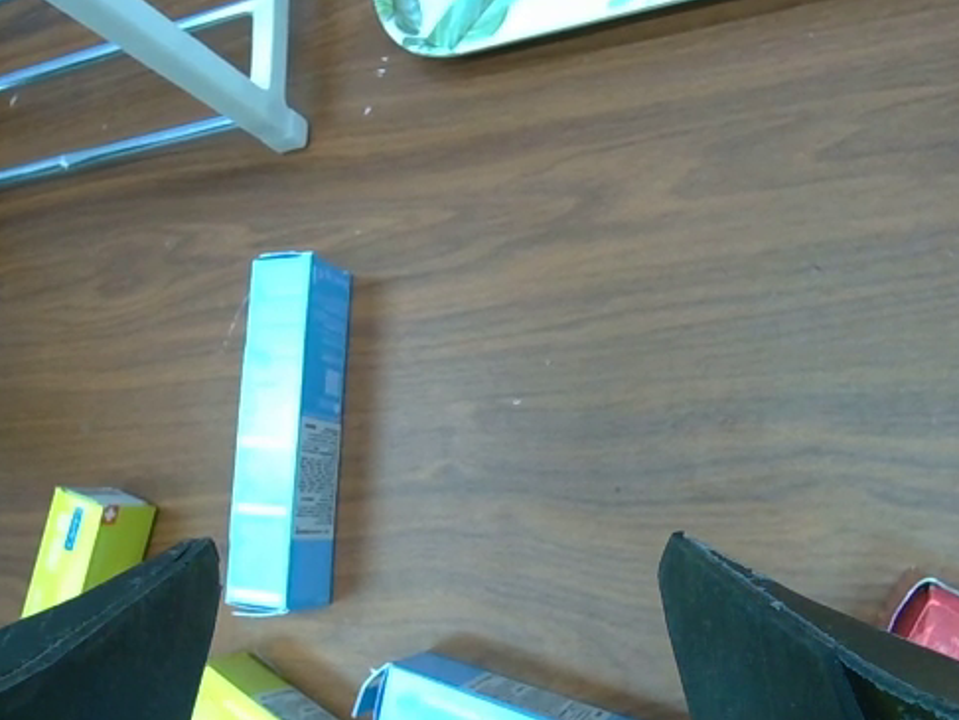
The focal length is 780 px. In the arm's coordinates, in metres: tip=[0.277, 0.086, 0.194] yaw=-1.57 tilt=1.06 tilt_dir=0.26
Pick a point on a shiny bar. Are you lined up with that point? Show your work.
Shiny bar: pixel (133, 146)
Where the gripper would land if lowered straight down: (628, 554)
Error right in the image ≈ -0.253 m
Error up in the image ≈ 0.217 m
Image right, in the arm's axes = (cos(yaw), sin(yaw)) = (cos(-1.57), sin(-1.57)) = (0.001, -1.000)
Image up, in the arm's axes = (-sin(yaw), cos(yaw)) = (1.000, 0.001)
Move = error right * image right + error up * image up = -0.253 * (0.001, -1.000) + 0.217 * (1.000, 0.001) = (0.217, 0.253) m
Target = tip + move = (0.277, 0.086) + (0.217, 0.253) = (0.494, 0.339) m
Distance to move = sqrt(0.217^2 + 0.253^2) = 0.333 m
Lined up (within 0.02 m)? 0.333 >= 0.02, so no
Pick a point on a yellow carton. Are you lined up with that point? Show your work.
Yellow carton: pixel (97, 531)
Where the gripper would land if lowered straight down: (628, 554)
Error right in the image ≈ -0.250 m
Error up in the image ≈ 0.010 m
Image right, in the arm's axes = (cos(yaw), sin(yaw)) = (cos(-1.57), sin(-1.57)) = (0.001, -1.000)
Image up, in the arm's axes = (-sin(yaw), cos(yaw)) = (1.000, 0.001)
Move = error right * image right + error up * image up = -0.250 * (0.001, -1.000) + 0.010 * (1.000, 0.001) = (0.010, 0.250) m
Target = tip + move = (0.277, 0.086) + (0.010, 0.250) = (0.287, 0.336) m
Distance to move = sqrt(0.010^2 + 0.250^2) = 0.250 m
Lined up (within 0.02 m)? 0.250 >= 0.02, so no
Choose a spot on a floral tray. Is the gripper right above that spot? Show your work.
Floral tray: pixel (442, 14)
Where the gripper would land if lowered straight down: (628, 554)
Error right in the image ≈ -0.076 m
Error up in the image ≈ 0.250 m
Image right, in the arm's axes = (cos(yaw), sin(yaw)) = (cos(-1.57), sin(-1.57)) = (0.001, -1.000)
Image up, in the arm's axes = (-sin(yaw), cos(yaw)) = (1.000, 0.001)
Move = error right * image right + error up * image up = -0.076 * (0.001, -1.000) + 0.250 * (1.000, 0.001) = (0.250, 0.076) m
Target = tip + move = (0.277, 0.086) + (0.250, 0.076) = (0.527, 0.162) m
Distance to move = sqrt(0.250^2 + 0.076^2) = 0.261 m
Lined up (within 0.02 m)? 0.261 >= 0.02, so no
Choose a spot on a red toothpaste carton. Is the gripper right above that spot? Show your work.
Red toothpaste carton: pixel (944, 620)
Where the gripper would land if lowered straight down: (628, 554)
Error right in the image ≈ 0.102 m
Error up in the image ≈ -0.020 m
Image right, in the arm's axes = (cos(yaw), sin(yaw)) = (cos(-1.57), sin(-1.57)) = (0.001, -1.000)
Image up, in the arm's axes = (-sin(yaw), cos(yaw)) = (1.000, 0.001)
Move = error right * image right + error up * image up = 0.102 * (0.001, -1.000) + (-0.020) * (1.000, 0.001) = (-0.020, -0.102) m
Target = tip + move = (0.277, 0.086) + (-0.020, -0.102) = (0.257, -0.016) m
Distance to move = sqrt((-0.020)^2 + (-0.102)^2) = 0.104 m
Lined up (within 0.02 m)? 0.104 >= 0.02, so no
